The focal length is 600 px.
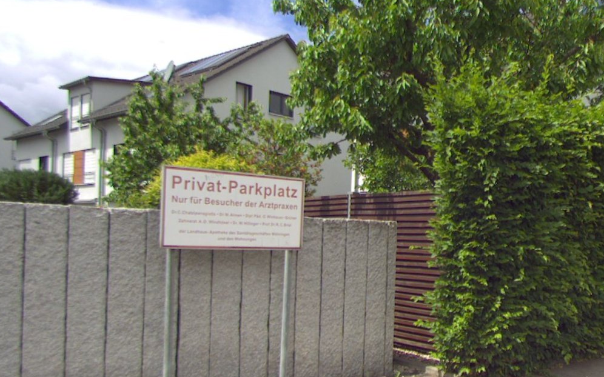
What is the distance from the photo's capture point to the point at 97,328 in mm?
4656

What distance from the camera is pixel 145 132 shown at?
862 inches

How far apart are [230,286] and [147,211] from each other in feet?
2.93

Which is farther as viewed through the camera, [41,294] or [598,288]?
[598,288]

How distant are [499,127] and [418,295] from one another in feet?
5.81

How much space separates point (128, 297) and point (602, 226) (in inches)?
195

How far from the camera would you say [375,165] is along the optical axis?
16169mm

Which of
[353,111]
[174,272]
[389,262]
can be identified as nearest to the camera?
[174,272]

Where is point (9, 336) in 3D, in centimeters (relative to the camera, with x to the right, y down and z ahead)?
(-194, 97, 439)

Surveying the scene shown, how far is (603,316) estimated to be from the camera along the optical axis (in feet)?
21.5

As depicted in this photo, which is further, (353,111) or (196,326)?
(353,111)

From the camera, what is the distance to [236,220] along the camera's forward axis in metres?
5.03

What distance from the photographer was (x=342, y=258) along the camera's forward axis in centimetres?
575

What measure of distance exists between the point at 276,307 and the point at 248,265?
0.44 metres

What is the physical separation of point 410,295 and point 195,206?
10.4 feet

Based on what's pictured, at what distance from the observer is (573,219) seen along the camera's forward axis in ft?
20.1

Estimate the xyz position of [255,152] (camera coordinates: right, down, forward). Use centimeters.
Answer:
(-89, -69, 1272)

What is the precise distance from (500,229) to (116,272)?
336 cm

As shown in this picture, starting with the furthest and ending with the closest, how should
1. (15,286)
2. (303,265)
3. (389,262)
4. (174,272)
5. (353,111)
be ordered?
(353,111)
(389,262)
(303,265)
(174,272)
(15,286)

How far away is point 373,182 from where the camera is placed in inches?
614

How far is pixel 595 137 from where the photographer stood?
6216 millimetres

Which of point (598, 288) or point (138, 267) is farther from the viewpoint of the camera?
point (598, 288)

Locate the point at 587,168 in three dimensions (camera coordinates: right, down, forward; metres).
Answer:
(2.96, -0.22, 5.93)
